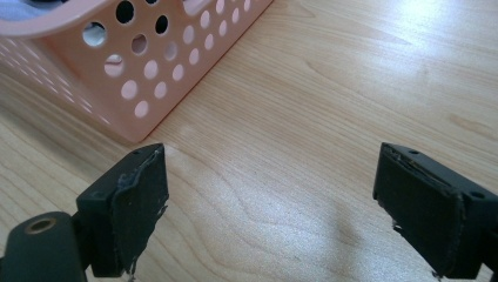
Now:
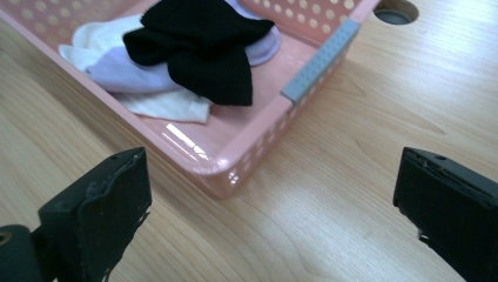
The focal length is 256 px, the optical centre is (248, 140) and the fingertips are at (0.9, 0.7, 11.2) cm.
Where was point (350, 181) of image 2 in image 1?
[303, 105]
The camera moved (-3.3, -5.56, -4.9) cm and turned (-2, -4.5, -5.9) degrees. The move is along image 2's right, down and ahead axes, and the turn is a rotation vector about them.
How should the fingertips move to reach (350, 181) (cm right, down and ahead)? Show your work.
In image 1: (303, 105)
Lens distortion: small
Without the rotation = (303, 105) rotated by (2, 4.5, 5.9) degrees = (329, 102)
Disparity in y = 102 - 181 = -79 px
Pixels from centre = 102 - 140 = -38 px
Depth = (focal length * move down - pixels from centre * move ahead) / disparity = (256 * (-5.56) - (-38) * (-4.9)) / (-79) = (-1423.36 - 186.2) / (-79) = -1609.56 / (-79) = 20.4 cm
Right of the camera = (x - centre x) * depth / focal length = (350 - 248) * 20.4 / 256 = 8.1 cm
Down from the camera = (y - centre y) * depth / focal length = (181 - 140) * 20.4 / 256 = 3.3 cm
From the fingertips = (right, down, depth) - fingertips = (8.1, 3.3, 20.4) - (0.9, 0.7, 11.2) = (7.2, 2.6, 9.2) cm
Would closing now pinch that exact spot? no
